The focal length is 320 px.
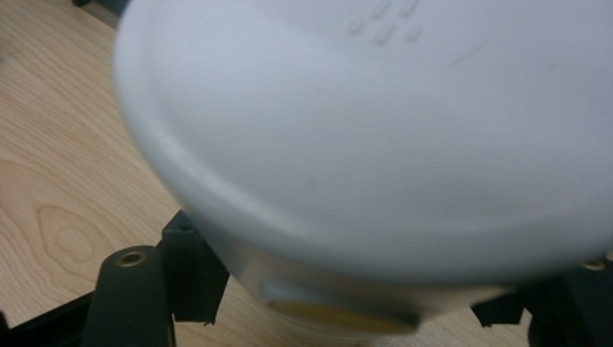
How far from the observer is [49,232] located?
0.464 ft

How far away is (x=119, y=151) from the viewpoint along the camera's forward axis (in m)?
0.164

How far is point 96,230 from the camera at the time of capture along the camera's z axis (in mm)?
142

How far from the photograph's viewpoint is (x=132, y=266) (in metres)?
0.065

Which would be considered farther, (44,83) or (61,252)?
(44,83)

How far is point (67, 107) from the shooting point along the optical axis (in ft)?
0.593

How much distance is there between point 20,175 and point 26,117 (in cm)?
4.1

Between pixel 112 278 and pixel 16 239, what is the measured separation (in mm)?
120

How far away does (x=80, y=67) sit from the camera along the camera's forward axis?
19.8 cm

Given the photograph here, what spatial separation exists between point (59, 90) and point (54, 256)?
0.352 feet

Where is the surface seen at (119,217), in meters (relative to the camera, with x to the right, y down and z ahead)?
(-0.087, 0.021, 0.145)

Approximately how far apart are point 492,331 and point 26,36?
0.313 m

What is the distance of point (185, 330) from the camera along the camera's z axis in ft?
0.333

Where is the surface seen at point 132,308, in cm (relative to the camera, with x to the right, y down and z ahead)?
(-3.1, 2.4, 5.6)

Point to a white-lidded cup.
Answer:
(405, 145)

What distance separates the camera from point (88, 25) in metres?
0.221

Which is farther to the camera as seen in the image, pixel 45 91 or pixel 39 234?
pixel 45 91

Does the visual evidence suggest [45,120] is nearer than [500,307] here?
No
